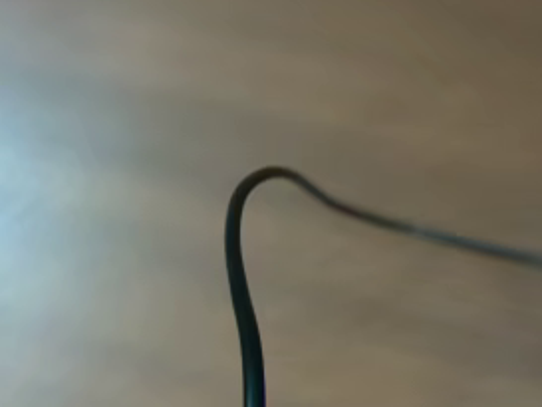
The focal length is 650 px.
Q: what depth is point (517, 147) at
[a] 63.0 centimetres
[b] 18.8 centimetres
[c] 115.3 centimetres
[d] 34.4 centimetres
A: d
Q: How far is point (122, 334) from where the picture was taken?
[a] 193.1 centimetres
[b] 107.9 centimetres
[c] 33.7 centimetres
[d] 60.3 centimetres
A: c
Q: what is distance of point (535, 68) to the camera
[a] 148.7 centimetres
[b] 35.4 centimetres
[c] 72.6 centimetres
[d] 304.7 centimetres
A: b
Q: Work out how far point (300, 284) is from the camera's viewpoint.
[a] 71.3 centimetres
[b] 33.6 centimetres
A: b
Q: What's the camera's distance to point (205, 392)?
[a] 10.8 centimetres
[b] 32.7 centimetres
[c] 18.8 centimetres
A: b
